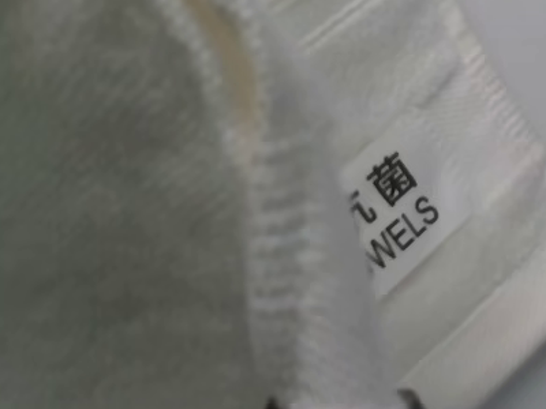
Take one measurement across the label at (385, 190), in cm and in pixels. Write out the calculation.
Real size ≈ 3.0 cm
Endpoints: (356, 158), (437, 247)
Size in pixels = √((437 − 356)² + (247 − 158)²) = 120 px
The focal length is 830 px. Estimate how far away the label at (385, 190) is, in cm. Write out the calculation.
Distance = focal length × real size / size in pixels = 830 × 3.0 / 120 = 20.8 cm
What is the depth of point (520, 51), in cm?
21.4
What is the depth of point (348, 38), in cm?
19.9
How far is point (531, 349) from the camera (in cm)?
20.9
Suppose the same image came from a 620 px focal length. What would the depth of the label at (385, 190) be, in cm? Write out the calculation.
Distance = focal length × real size / size in pixels = 620 × 3.0 / 120 = 15.5 cm
